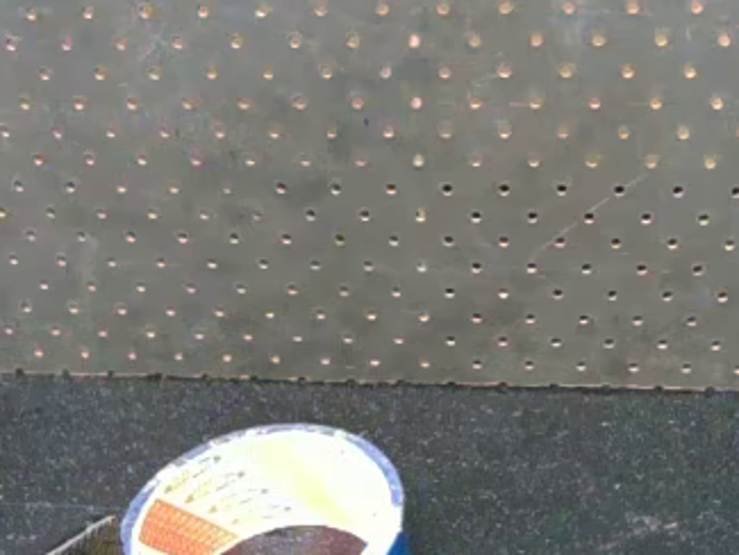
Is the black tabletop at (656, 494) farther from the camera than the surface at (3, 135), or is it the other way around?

The surface at (3, 135).

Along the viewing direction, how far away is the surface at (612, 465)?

31.8 cm.

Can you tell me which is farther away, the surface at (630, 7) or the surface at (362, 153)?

The surface at (362, 153).

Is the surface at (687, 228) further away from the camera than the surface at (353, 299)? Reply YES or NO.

NO.

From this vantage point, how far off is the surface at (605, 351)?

35.6 cm.

